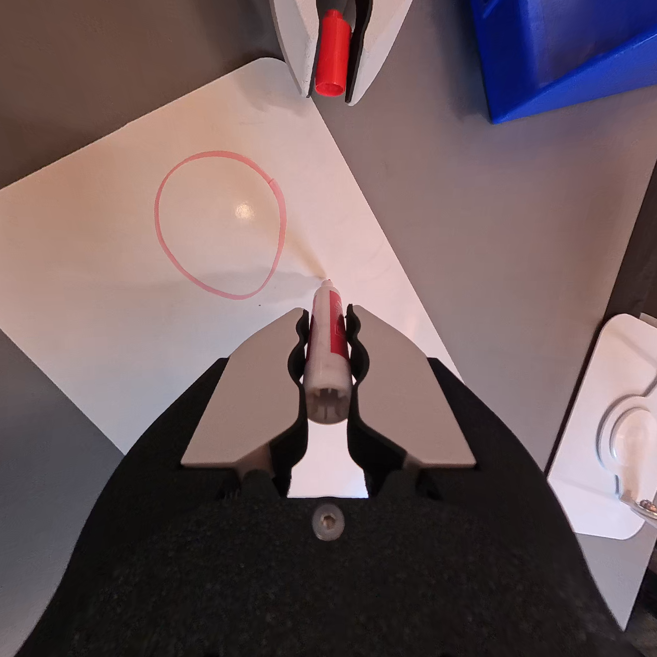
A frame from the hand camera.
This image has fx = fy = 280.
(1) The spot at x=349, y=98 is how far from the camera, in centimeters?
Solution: Its depth is about 14.2 cm.
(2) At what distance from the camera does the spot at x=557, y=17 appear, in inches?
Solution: Roughly 8.6 in.
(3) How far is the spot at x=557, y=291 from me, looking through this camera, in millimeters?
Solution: I'd estimate 252 mm.
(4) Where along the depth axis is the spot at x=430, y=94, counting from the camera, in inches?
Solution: Roughly 8.0 in from the viewpoint.
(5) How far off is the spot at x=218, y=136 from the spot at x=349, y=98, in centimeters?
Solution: It's about 8.5 cm.
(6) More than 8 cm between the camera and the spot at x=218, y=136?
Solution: yes
